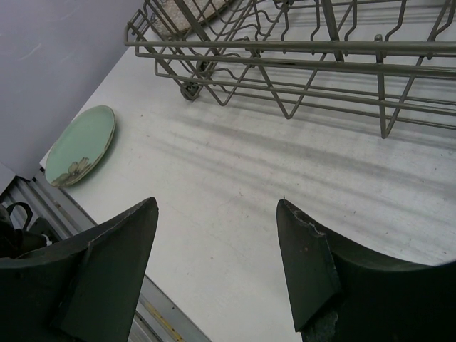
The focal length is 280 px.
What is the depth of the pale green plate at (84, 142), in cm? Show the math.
Real size ≈ 19.5 cm
Edges: (52, 184), (109, 108)
Size in pixels = sqrt((109 - 52)^2 + (184 - 108)^2) = 95 px
Distance = focal length * real size / size in pixels = 280 * 19.5 / 95 = 57.5 cm
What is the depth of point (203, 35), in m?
0.268
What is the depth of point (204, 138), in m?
0.443
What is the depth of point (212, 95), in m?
0.447
